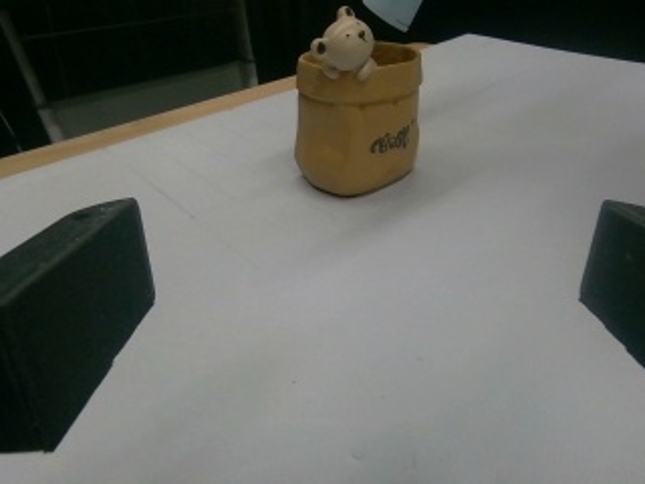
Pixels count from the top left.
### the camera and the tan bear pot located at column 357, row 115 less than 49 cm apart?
yep

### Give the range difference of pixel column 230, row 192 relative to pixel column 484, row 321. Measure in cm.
Roughly 10.6 cm farther from the camera.

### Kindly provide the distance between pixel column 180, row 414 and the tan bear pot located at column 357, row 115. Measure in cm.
Roughly 17.6 cm in a straight line.

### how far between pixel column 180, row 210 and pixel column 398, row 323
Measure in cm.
roughly 16.1 cm

